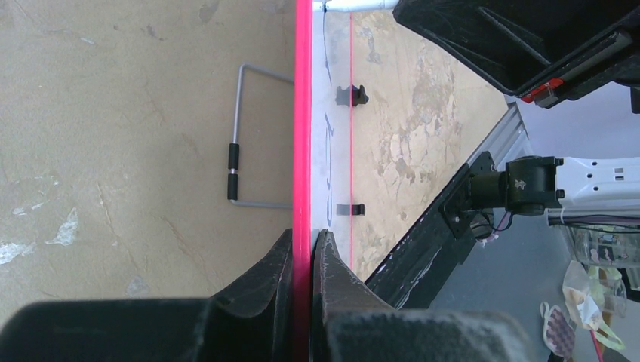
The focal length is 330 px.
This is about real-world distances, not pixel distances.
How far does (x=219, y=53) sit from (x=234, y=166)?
12.4cm

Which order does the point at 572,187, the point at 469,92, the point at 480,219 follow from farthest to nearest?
the point at 469,92 → the point at 480,219 → the point at 572,187

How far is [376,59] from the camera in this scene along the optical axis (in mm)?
500

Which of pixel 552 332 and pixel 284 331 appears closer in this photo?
pixel 284 331

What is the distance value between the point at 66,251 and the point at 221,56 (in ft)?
0.78

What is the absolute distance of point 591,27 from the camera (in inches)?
5.47

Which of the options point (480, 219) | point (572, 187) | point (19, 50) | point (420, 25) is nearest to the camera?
point (420, 25)

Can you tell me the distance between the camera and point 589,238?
893 mm

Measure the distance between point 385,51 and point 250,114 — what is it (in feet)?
0.88

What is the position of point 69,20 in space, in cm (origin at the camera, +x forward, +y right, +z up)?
(27.4, -21.9, 14.0)

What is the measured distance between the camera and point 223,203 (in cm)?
33.9

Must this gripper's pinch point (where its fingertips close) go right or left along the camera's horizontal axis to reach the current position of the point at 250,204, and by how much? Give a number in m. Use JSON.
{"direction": "left", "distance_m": 0.073}

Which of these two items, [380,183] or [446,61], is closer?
[380,183]

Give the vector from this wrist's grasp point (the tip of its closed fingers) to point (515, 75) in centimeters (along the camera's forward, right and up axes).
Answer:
(1.9, 10.7, 8.1)

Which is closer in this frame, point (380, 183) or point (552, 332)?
point (380, 183)

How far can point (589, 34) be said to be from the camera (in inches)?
5.53

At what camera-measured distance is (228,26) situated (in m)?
0.36

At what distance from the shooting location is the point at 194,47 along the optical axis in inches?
13.20

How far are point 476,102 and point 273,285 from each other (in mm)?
705

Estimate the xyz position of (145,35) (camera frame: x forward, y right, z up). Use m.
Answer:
(0.308, -0.173, 0.143)

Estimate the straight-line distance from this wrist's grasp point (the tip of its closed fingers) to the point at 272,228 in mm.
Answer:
229

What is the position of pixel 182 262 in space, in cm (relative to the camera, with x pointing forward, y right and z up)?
(31.0, -13.7, -7.6)

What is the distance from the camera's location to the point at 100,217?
27.5cm

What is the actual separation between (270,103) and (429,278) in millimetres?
365

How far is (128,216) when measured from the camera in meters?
0.29

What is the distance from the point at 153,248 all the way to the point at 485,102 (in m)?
0.69

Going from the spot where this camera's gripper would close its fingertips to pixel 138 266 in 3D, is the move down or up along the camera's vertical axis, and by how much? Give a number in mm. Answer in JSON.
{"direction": "down", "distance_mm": 50}
